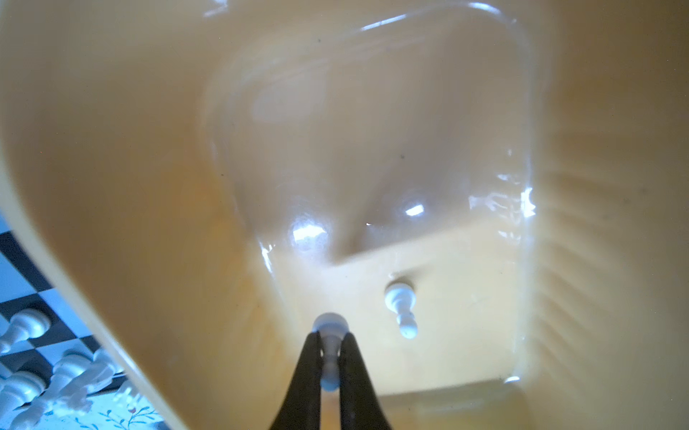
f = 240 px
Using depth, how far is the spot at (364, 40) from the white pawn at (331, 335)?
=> It comes to 10.4 centimetres.
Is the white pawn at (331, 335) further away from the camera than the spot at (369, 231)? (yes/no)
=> no
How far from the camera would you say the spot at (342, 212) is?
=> Close to 11.5 centimetres.
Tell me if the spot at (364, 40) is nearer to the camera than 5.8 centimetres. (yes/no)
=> no
